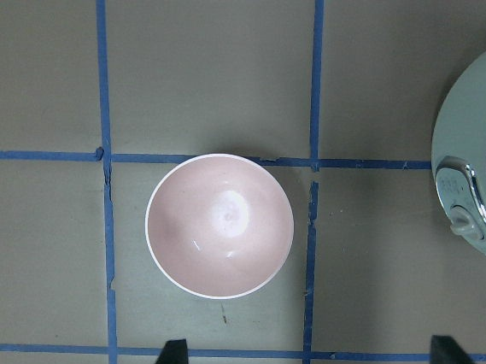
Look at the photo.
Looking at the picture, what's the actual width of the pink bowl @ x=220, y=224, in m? ~0.149 meters.
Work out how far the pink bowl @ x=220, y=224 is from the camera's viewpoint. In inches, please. ~18.2 inches.
